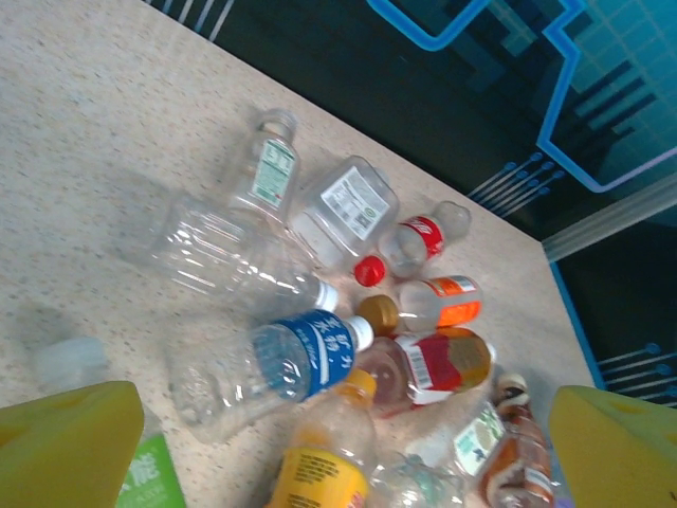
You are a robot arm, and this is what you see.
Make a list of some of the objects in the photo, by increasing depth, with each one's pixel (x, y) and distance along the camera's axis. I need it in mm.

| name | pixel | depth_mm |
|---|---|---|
| clear plastic bottle | [150, 479] | 197 |
| clear plastic bottle | [217, 392] | 241 |
| clear plastic bottle | [330, 458] | 262 |
| clear plastic bottle | [399, 481] | 265 |
| clear plastic bottle | [238, 260] | 289 |
| clear plastic bottle | [409, 370] | 338 |
| clear plastic bottle | [262, 179] | 344 |
| clear plastic bottle | [465, 445] | 345 |
| clear plastic bottle | [519, 476] | 388 |
| clear plastic bottle | [343, 214] | 401 |
| clear plastic bottle | [428, 305] | 418 |
| orange label bottle | [457, 312] | 441 |
| clear plastic bottle | [407, 247] | 444 |

